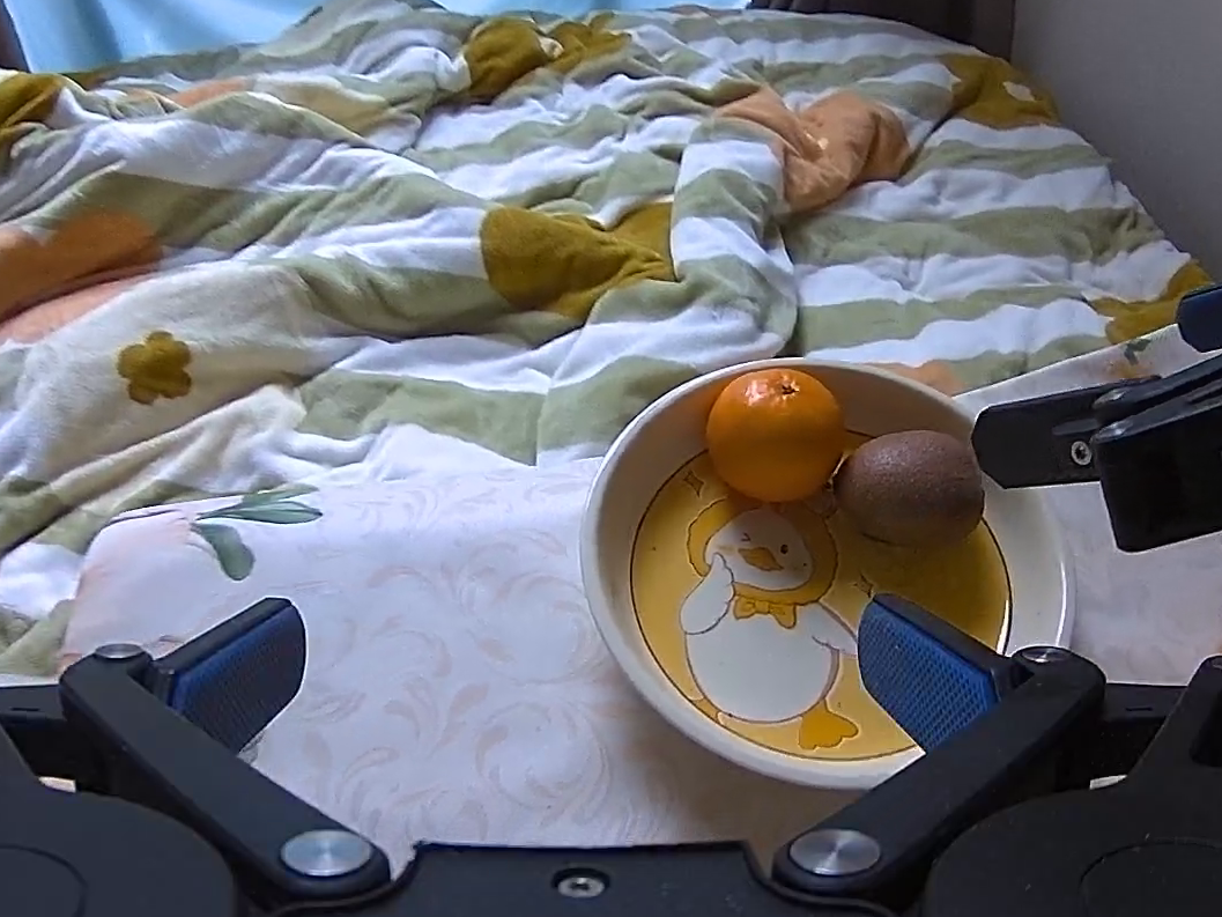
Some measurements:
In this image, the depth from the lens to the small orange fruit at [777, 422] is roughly 0.330 meters.
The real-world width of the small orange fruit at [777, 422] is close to 0.056 meters.
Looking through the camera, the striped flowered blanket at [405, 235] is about 0.729 meters away.
